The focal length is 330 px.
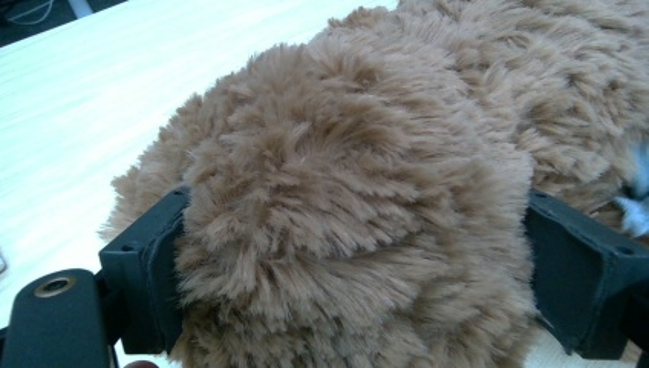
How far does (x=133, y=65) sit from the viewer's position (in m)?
0.270

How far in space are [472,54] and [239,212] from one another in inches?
2.97

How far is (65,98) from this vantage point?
0.819 ft

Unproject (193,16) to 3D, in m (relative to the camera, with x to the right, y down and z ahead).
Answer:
(-0.122, -0.157, 0.308)

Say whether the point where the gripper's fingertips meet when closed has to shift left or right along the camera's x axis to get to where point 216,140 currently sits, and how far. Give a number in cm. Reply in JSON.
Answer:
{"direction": "left", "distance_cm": 3.6}

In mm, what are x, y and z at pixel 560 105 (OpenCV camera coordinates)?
(65, -22, 90)

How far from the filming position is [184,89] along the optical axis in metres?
0.252

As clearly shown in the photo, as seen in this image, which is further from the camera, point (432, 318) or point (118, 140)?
point (118, 140)

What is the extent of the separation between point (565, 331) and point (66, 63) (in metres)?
0.359

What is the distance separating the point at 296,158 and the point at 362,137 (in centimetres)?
1.5

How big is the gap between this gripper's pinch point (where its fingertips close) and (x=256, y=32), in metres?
0.236

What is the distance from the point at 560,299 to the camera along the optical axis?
0.072 metres

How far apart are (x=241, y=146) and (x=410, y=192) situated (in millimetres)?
38

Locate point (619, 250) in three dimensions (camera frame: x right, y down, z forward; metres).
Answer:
(0.057, 0.013, 0.063)

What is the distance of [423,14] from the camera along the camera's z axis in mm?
115

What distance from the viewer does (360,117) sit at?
7.2 centimetres

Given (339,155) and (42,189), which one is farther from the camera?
(42,189)

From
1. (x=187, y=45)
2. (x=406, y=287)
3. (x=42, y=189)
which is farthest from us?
(x=187, y=45)

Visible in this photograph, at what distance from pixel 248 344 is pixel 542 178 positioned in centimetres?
8.5

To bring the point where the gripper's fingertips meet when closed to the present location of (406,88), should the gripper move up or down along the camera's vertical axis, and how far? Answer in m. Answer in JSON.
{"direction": "up", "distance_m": 0.030}

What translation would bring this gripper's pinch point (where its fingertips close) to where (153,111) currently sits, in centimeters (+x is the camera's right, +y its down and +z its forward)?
(-13.3, -6.1, 12.7)

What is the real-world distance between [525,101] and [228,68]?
0.231 m

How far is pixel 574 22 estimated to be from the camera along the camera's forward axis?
100 mm

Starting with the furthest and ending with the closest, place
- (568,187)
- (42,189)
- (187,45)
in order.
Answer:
1. (187,45)
2. (42,189)
3. (568,187)

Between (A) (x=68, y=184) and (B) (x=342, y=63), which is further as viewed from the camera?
(A) (x=68, y=184)

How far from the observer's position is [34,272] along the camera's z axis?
0.576ft

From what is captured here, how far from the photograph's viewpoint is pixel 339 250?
66 millimetres
